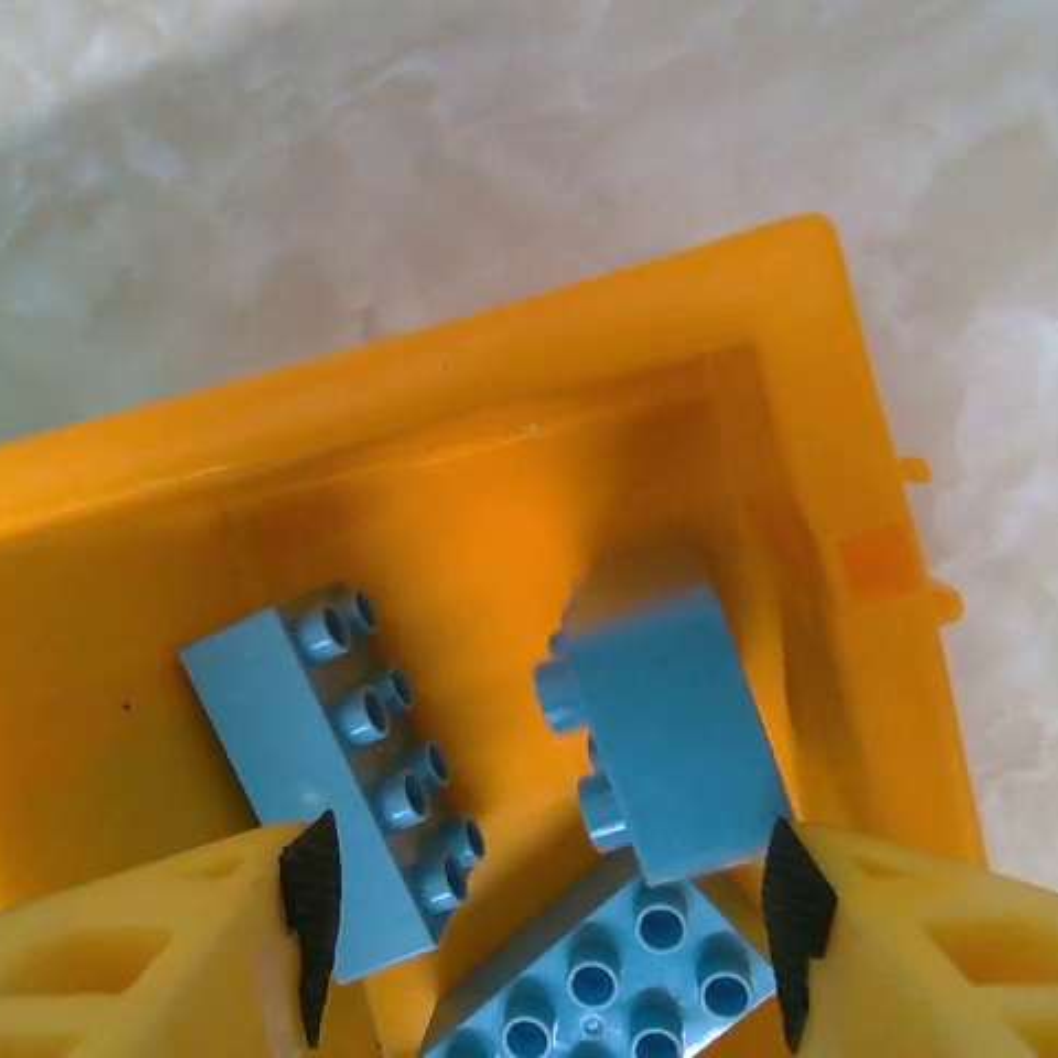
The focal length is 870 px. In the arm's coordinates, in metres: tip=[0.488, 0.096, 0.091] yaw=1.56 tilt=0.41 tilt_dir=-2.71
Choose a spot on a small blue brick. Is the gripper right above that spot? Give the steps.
Small blue brick: pixel (673, 739)
Spot straight below the gripper: (588, 766)
Offset right in the picture ~ 0.012 m
Offset up in the picture ~ 0.004 m
Picture right, in the arm's axes = (cos(yaw), sin(yaw)) = (cos(1.56), sin(1.56)) = (0.011, 1.000)
Picture up, in the arm's axes = (-sin(yaw), cos(yaw)) = (-1.000, 0.011)
Move = offset right * picture right + offset up * picture up = 0.012 * (0.011, 1.000) + 0.004 * (-1.000, 0.011) = (-0.004, 0.012) m
Goal = tip + move = (0.488, 0.096) + (-0.004, 0.012) = (0.484, 0.108) m
Length of the move = sqrt((-0.004)**2 + 0.012**2) = 0.013 m
Lined up (within 0.02 m)? 0.013 < 0.02, so yes
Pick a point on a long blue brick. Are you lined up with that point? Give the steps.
Long blue brick: pixel (336, 750)
Spot straight below the gripper: (588, 766)
Offset right in the picture ~ -0.043 m
Offset up in the picture ~ -0.003 m
Picture right, in the arm's axes = (cos(yaw), sin(yaw)) = (cos(1.56), sin(1.56)) = (0.011, 1.000)
Picture up, in the arm's axes = (-sin(yaw), cos(yaw)) = (-1.000, 0.011)
Move = offset right * picture right + offset up * picture up = -0.043 * (0.011, 1.000) + (-0.003) * (-1.000, 0.011) = (0.003, -0.043) m
Goal = tip + move = (0.488, 0.096) + (0.003, -0.043) = (0.491, 0.053) m
Length of the move = sqrt(0.003**2 + (-0.043)**2) = 0.043 m
Lined up (within 0.02 m)? 0.043 >= 0.02, so no
